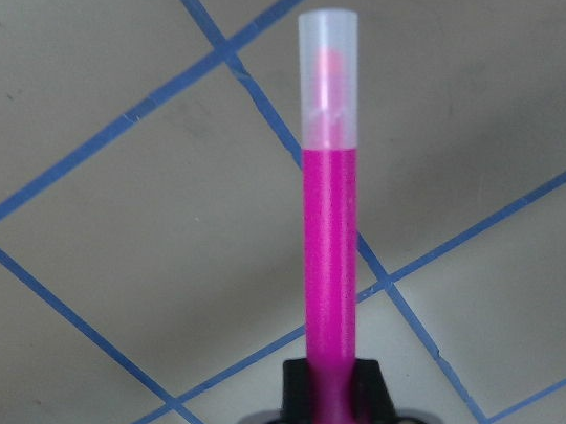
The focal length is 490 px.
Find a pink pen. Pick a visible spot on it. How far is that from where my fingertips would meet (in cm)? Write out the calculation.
Where the fingertips would meet: at (330, 390), depth ≈ 16.0 cm
Pink pen: at (328, 31), depth ≈ 13.5 cm
Ahead = object depth − fingertip depth = 13.5 − 16.0 = -2.5 cm
Right of the fingertips ≈ -0.2 cm
Down from the fingertips ≈ -10.8 cm
Straight-line distance = √(ahead² + right² + down²) = √((-2.5)² + (-0.2)² + (-10.8)²) = 11.1 cm
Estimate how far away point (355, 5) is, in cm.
32.9
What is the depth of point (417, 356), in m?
0.484
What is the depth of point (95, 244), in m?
0.391
